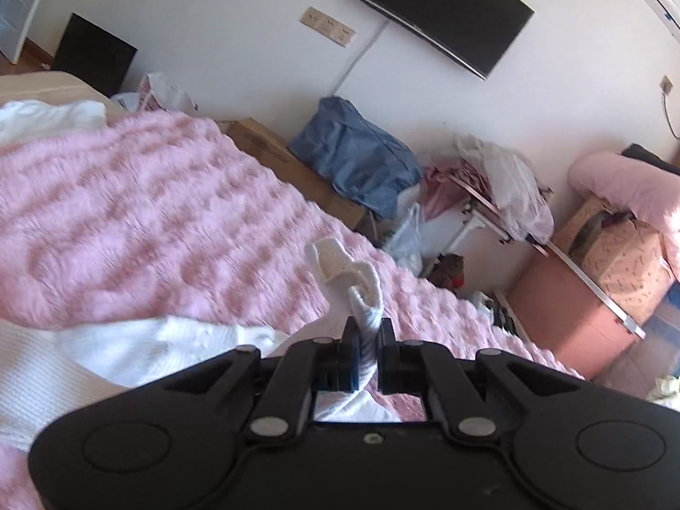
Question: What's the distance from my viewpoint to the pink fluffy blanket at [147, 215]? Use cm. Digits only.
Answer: 38.9

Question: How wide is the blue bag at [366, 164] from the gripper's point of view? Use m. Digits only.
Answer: 0.303

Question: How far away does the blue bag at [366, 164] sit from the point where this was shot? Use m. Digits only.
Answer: 1.412

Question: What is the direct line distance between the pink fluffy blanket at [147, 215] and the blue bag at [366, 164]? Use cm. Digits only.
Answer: 108.8

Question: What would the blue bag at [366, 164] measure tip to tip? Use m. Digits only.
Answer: 0.474

